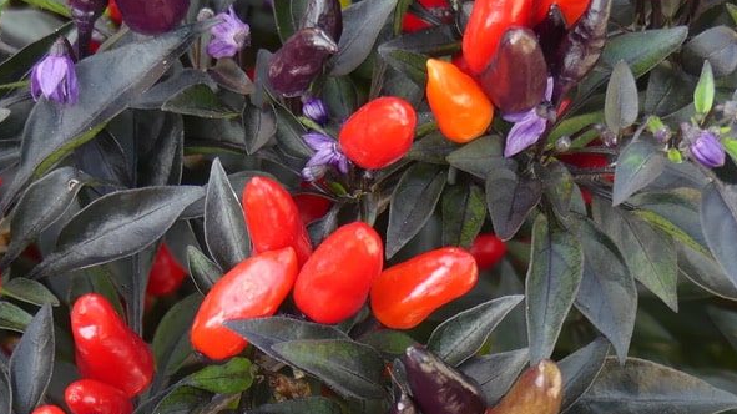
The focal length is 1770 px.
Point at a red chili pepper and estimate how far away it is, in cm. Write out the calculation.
Location: (242, 301)
Endpoints: (197, 351), (292, 248)
Size in pixels = sqrt((292 - 197)**2 + (351 - 248)**2) = 140 px
Physical size ~ 2.5 cm
Distance from the camera = focal length * physical size / size in pixels = 1770 * 2.5 / 140 = 31.6 cm
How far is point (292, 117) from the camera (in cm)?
35.2
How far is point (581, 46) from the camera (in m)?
0.317
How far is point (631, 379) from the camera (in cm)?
35.1
